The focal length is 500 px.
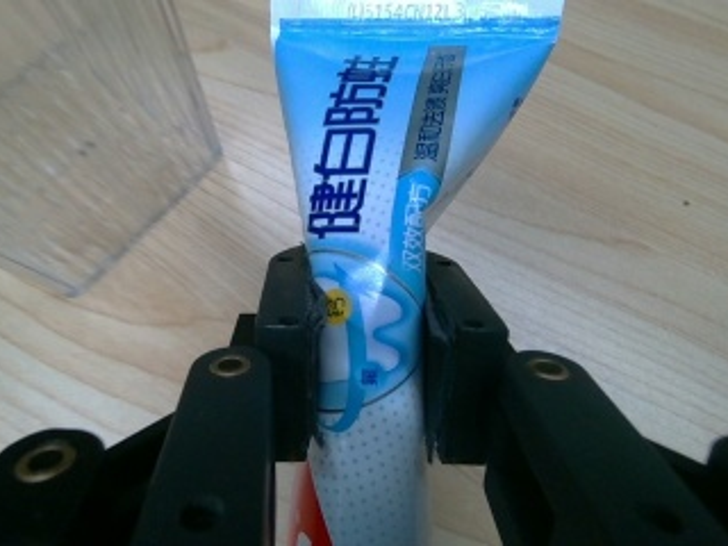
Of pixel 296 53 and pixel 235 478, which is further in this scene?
pixel 296 53

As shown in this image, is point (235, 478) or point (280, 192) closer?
point (235, 478)

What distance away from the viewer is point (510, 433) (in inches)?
2.92

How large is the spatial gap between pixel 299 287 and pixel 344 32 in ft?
0.15

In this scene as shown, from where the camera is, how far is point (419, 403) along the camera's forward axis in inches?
3.53

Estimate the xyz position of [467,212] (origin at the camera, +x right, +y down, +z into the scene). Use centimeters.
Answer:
(3.6, -2.1, 17.8)

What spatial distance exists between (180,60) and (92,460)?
0.12m

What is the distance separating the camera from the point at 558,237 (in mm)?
175

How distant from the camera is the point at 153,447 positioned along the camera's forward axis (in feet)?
0.22

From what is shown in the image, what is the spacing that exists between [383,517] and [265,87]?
16.4 cm

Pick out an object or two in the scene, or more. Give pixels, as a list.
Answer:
- clear plastic box (10,126)

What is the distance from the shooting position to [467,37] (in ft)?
0.28

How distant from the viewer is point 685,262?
0.567ft

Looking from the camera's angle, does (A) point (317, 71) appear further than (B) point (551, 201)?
No

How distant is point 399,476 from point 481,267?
0.10 meters

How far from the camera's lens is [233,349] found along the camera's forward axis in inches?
2.95

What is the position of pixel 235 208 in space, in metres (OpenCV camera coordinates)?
(-0.047, -0.024, 0.178)

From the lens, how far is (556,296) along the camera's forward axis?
0.17 m
